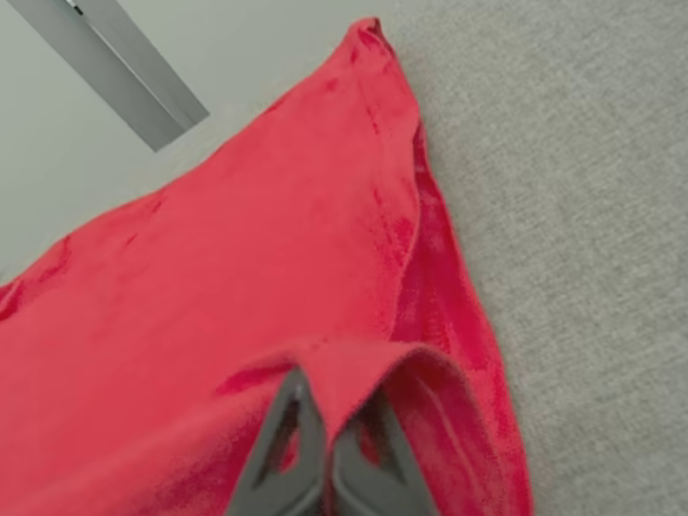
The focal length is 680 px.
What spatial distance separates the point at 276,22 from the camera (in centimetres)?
65.5

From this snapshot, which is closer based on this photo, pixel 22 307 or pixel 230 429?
pixel 230 429

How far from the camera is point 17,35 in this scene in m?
0.631

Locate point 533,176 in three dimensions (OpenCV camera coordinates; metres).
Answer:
(0.052, -0.022, 0.195)

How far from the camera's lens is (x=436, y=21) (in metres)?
0.290

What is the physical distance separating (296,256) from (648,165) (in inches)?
4.07

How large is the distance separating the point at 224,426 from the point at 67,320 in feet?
0.599

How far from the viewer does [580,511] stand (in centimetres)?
13.1

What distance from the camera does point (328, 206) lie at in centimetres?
23.1

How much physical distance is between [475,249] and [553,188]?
2.6cm

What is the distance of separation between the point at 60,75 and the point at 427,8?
47.4 cm

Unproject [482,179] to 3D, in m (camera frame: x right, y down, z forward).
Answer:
(0.040, -0.023, 0.206)

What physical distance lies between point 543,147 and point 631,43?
4.4 centimetres

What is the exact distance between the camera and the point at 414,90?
260mm

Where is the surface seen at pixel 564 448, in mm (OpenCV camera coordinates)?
(45, 39, 140)

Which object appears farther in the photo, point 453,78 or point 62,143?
point 62,143

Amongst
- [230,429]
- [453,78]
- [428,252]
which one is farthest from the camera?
[453,78]

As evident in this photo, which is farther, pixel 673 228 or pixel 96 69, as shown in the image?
pixel 96 69

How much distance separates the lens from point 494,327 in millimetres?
168

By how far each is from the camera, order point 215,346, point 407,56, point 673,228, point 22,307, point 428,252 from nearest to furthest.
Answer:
1. point 673,228
2. point 428,252
3. point 215,346
4. point 407,56
5. point 22,307

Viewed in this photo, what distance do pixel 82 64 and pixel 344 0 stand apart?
0.253m

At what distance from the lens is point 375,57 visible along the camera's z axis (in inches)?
10.27

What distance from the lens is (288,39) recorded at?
66.7 cm
